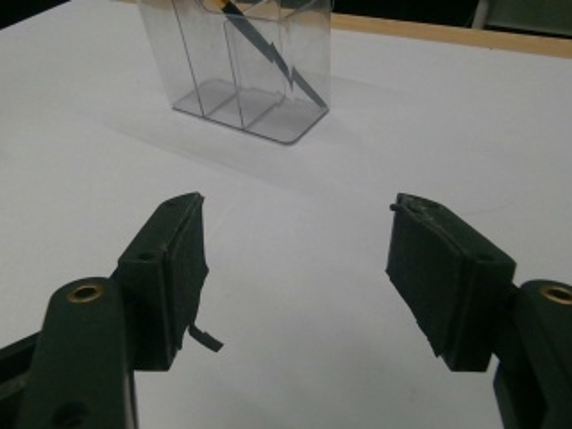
Measured from the camera, the farther of the spot at x=474, y=193 and the spot at x=43, y=299 is the spot at x=474, y=193.
The distance between the lens and the spot at x=562, y=217 is 21.1 centimeters.
A string stretched from the spot at x=444, y=313 to the spot at x=124, y=104 would measure 33.5 centimeters.
